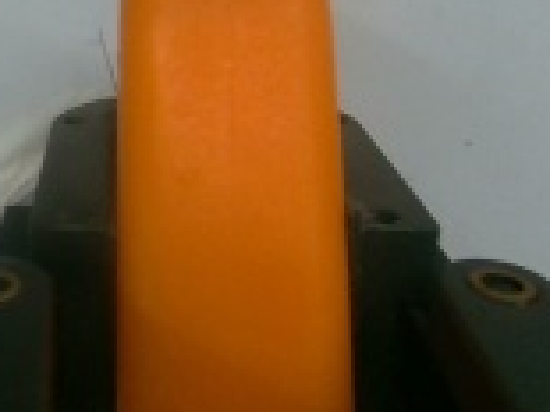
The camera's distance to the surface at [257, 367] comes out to 74mm.
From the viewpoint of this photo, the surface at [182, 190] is 76mm away.
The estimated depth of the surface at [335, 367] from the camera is 76mm.
